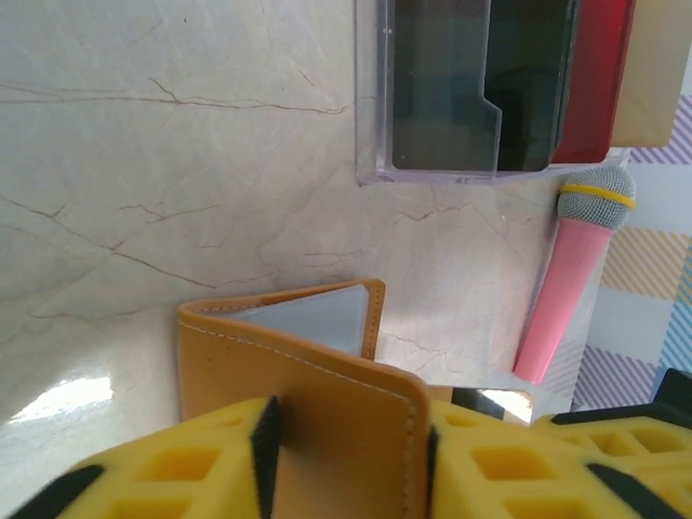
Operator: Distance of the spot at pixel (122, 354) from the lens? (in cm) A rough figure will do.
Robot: 11 cm
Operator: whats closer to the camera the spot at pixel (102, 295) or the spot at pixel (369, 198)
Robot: The spot at pixel (102, 295)
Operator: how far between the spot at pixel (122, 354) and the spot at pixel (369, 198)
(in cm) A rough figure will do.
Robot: 10 cm
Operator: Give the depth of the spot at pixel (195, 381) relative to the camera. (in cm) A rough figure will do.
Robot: 11 cm
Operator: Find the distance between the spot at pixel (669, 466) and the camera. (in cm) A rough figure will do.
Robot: 10 cm
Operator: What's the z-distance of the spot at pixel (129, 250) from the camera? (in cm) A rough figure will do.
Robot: 10 cm
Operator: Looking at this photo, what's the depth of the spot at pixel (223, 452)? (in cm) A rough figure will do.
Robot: 7 cm
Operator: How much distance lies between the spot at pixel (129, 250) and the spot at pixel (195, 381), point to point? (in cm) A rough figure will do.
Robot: 4 cm
